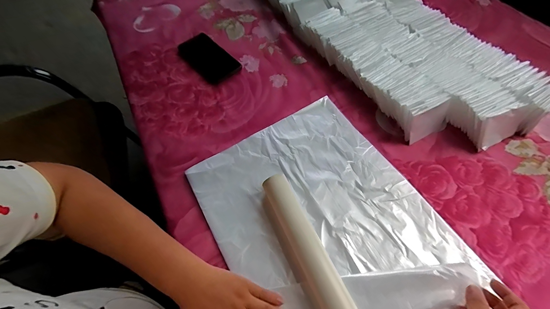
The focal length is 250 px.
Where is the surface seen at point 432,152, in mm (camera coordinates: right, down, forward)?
(274, -3, 437)

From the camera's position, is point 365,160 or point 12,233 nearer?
point 12,233

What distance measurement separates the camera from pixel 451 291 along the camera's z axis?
314 mm

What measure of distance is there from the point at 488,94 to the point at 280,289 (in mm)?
468

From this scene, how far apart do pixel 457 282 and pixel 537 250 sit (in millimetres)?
150

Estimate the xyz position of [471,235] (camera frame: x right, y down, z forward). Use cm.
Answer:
(28.8, 11.9, 36.7)

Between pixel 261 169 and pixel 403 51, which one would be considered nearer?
pixel 261 169

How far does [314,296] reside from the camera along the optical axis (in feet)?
1.09

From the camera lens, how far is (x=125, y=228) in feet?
0.97

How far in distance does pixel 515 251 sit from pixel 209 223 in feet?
1.45

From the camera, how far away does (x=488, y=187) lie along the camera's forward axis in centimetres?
40.5

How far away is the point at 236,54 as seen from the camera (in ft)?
1.91

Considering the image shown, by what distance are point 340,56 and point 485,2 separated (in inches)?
18.10

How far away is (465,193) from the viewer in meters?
0.40

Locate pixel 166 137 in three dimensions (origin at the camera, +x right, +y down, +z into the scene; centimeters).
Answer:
(-20.7, -3.3, 48.0)

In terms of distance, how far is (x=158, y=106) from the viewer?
20.62 inches

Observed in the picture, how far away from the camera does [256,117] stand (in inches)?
19.62

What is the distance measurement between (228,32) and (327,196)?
471 mm

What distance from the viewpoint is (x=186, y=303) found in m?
0.31

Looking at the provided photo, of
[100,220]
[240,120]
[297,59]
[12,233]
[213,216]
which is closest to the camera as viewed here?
[12,233]

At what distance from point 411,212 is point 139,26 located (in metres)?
0.75

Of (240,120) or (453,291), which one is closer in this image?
(453,291)

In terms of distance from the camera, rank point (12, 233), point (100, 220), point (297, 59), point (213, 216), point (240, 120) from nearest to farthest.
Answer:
point (12, 233), point (100, 220), point (213, 216), point (240, 120), point (297, 59)
